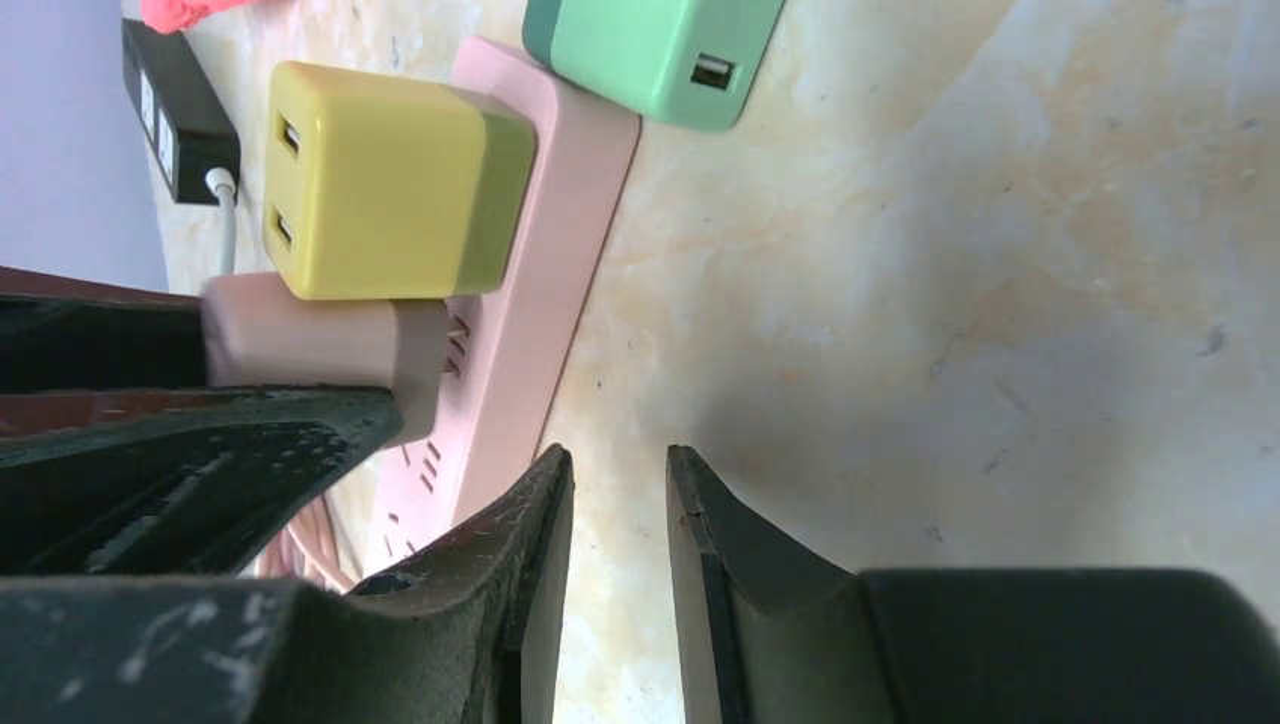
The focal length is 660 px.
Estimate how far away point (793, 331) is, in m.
0.130
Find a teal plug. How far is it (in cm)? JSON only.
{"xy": [664, 56], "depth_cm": 11.2}
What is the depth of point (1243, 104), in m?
0.080
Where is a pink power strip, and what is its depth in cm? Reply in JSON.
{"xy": [450, 471], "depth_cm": 18.2}
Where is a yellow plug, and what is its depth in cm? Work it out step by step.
Pixel: (397, 151)
Edge pixels: (266, 178), (522, 195)
Span in the image = sqrt((522 - 266)^2 + (195 - 178)^2) = 257 px
Actual span ≈ 4.8 cm
Distance from the camera = focal length * actual span / span in the image = 660 * 4.8 / 257 = 12.3 cm
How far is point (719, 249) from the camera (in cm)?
14.0
